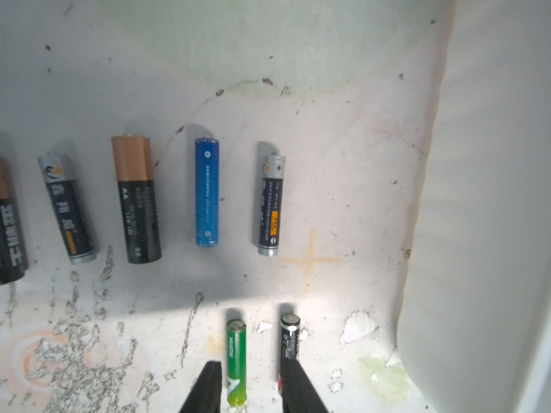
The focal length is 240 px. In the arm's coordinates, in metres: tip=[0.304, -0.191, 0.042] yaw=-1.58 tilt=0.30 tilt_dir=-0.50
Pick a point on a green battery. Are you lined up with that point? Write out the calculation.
Green battery: pixel (236, 327)
Spot straight below the gripper: (245, 314)
Error right in the picture: about -0.005 m
Error up in the picture: about -0.003 m
Picture right, in the arm's axes = (cos(yaw), sin(yaw)) = (cos(-1.58), sin(-1.58)) = (-0.009, -1.000)
Picture up, in the arm's axes = (-sin(yaw), cos(yaw)) = (1.000, -0.009)
Move = error right * picture right + error up * picture up = -0.005 * (-0.009, -1.000) + (-0.003) * (1.000, -0.009) = (-0.003, 0.005) m
New position = tip + move = (0.304, -0.191) + (-0.003, 0.005) = (0.301, -0.186) m
Length of the move = sqrt((-0.003)^2 + 0.005^2) = 0.006 m
Lined up (within 0.02 m)? 0.006 < 0.02, so yes
